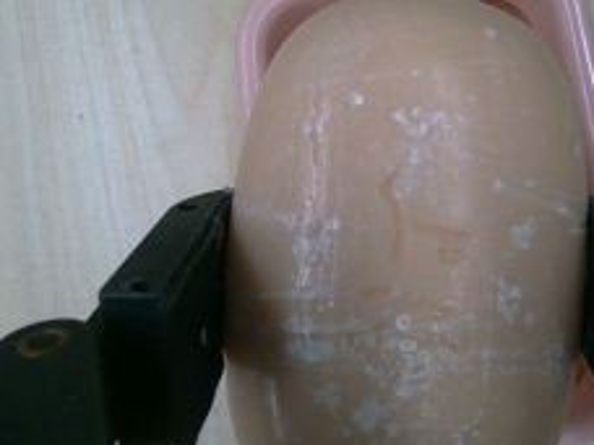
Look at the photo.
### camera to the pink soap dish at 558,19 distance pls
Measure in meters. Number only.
0.127

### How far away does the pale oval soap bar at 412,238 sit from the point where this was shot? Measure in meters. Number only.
0.073

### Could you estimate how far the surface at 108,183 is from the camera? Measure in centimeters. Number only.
17.4

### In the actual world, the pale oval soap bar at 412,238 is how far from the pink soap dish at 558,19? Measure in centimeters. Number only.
8.8

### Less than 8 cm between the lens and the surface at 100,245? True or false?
false

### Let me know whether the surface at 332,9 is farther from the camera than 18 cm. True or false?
false

